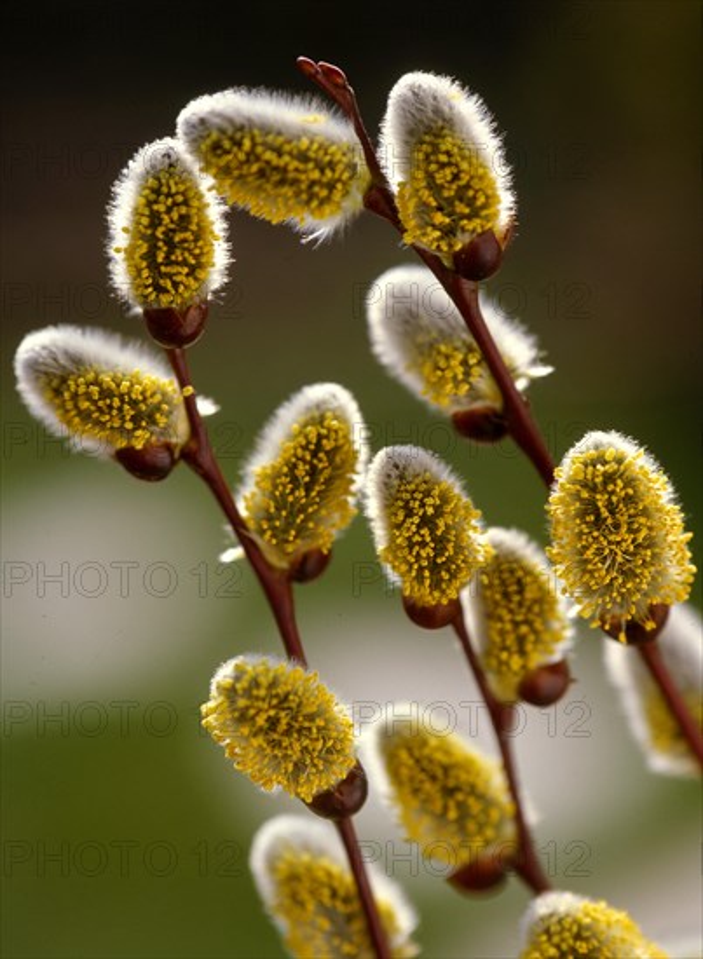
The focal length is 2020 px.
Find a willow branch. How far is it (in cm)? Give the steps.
Position in the image: (506, 752)
Edge pixels: (461, 616), (541, 891)
Apparent span = √((541 − 461)² + (891 − 616)²) = 286 px
True span ≈ 4.2 cm
Distance = focal length × true span / apparent span = 2020 × 4.2 / 286 = 29.7 cm
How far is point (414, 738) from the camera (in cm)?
29.3
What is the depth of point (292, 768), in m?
0.258
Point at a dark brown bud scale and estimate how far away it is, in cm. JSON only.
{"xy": [639, 628], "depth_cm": 27.2}
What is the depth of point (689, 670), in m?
0.303
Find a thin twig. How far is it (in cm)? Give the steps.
Position in the image: (442, 274)
Edge pixels: (306, 58), (550, 483)
Apparent span = √((550 − 306)² + (483 − 58)²) = 490 px
True span ≈ 6.4 cm
Distance = focal length × true span / apparent span = 2020 × 6.4 / 490 = 26.4 cm
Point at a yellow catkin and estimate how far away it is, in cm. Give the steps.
Position in the image: (618, 537)
Edge pixels: (592, 450), (644, 625)
Apparent span = √((644 − 592)² + (625 − 450)²) = 183 px
True span ≈ 2.3 cm
Distance = focal length × true span / apparent span = 2020 × 2.3 / 183 = 25.4 cm
